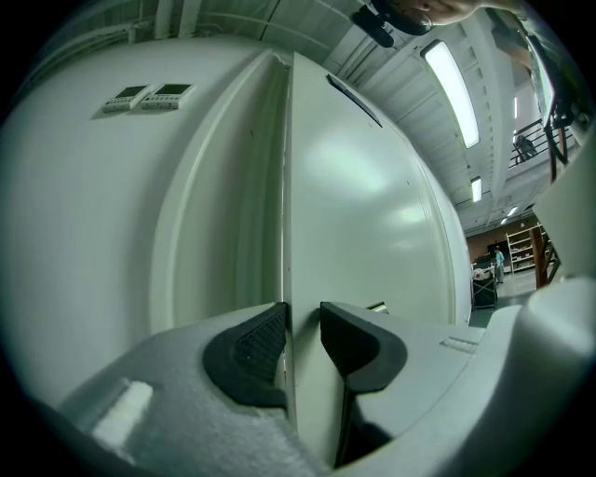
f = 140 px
| distance from camera to the door seen at (373, 196) | 192 mm |
| point (296, 166) observed depth | 134 mm |
| point (341, 148) vs point (325, 168) farther | point (341, 148) |
| point (372, 163) distance from viewpoint | 226 mm |
